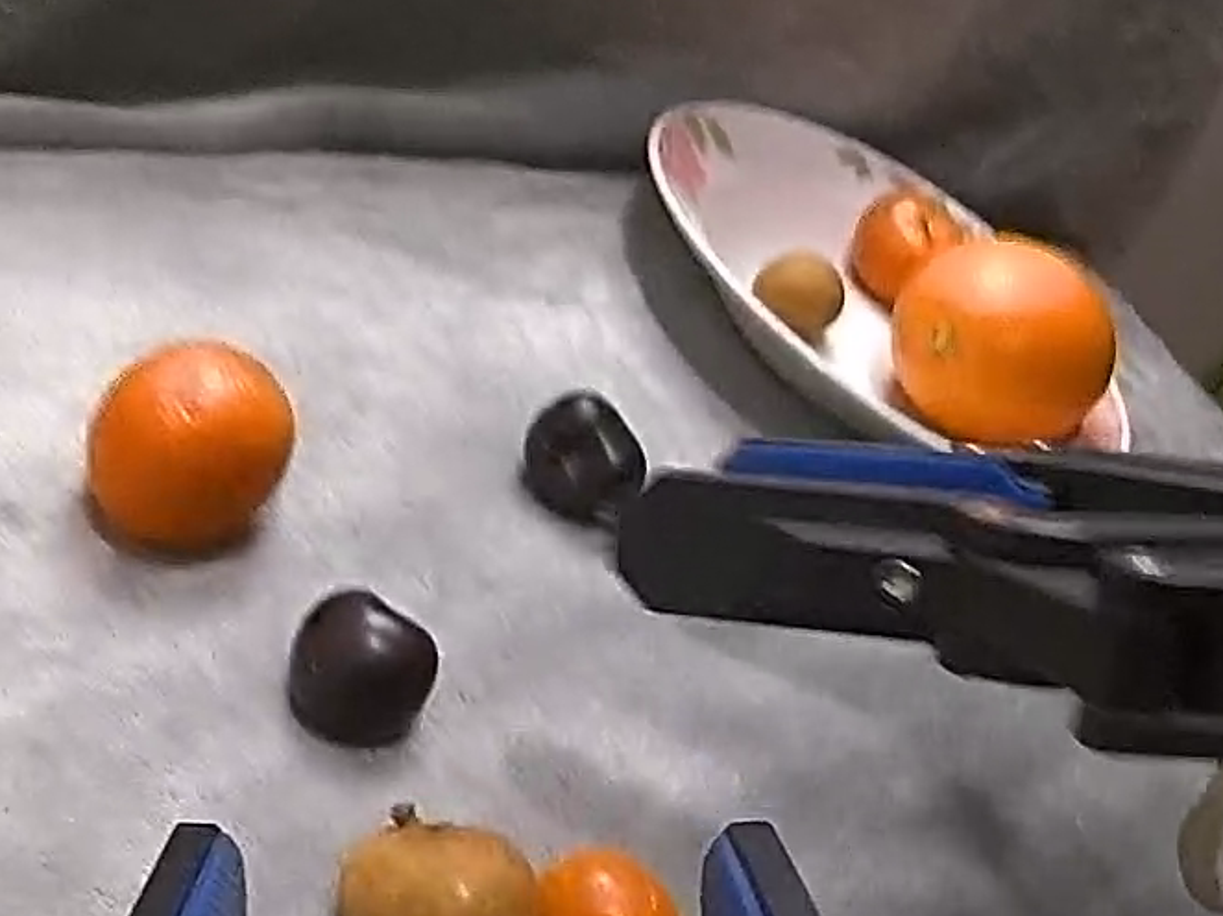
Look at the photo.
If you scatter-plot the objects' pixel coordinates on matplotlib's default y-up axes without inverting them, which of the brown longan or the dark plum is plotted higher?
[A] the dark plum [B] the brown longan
B
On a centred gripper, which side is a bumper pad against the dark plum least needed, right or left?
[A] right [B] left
A
